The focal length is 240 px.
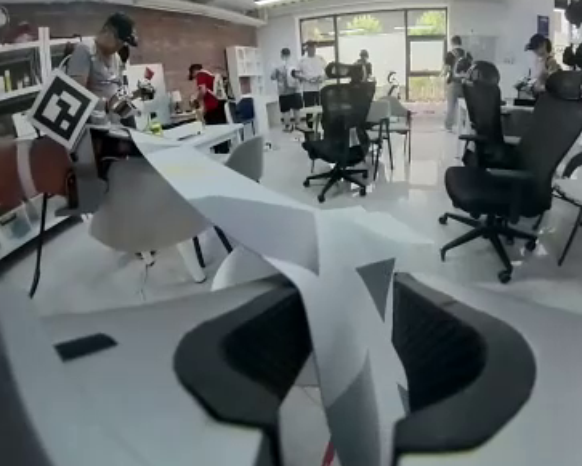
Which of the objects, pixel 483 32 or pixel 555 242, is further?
pixel 483 32

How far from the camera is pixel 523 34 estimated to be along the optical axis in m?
2.06

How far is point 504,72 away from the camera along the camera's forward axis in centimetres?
266.9

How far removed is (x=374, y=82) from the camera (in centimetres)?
154.8

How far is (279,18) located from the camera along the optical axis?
12.982 feet

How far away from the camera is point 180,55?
349.7 cm

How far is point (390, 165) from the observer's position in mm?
2503

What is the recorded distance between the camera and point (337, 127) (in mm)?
1759

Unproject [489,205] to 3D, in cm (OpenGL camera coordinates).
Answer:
(93.9, 7.4, -91.4)

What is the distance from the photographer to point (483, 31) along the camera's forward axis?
95.91 inches

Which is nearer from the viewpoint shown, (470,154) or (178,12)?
(470,154)

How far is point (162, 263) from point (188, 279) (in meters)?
0.33

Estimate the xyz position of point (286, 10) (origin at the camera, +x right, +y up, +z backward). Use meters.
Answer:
(-0.404, 4.598, -3.797)

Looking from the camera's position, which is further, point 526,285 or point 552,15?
point 552,15

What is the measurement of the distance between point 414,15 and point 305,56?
2415 millimetres

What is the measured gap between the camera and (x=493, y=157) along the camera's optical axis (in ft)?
3.75

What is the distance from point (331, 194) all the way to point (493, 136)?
4.766 ft

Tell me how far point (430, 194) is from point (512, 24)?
4330mm

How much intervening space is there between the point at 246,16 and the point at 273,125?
2494 mm

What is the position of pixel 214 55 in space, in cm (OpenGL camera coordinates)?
(-174.9, 335.0, -402.3)

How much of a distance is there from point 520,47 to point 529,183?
4596 millimetres
